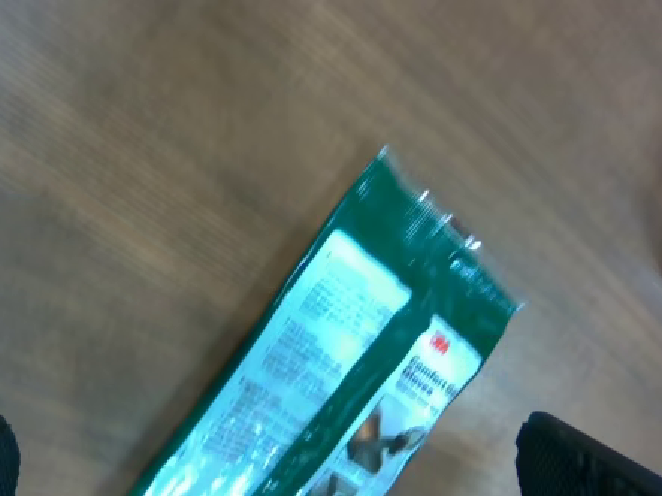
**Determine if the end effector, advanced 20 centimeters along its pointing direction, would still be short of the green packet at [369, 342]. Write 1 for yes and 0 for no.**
0

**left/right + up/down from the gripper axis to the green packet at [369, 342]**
0.049 meters to the right and 0.062 meters down.

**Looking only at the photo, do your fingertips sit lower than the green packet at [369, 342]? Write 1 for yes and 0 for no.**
1.

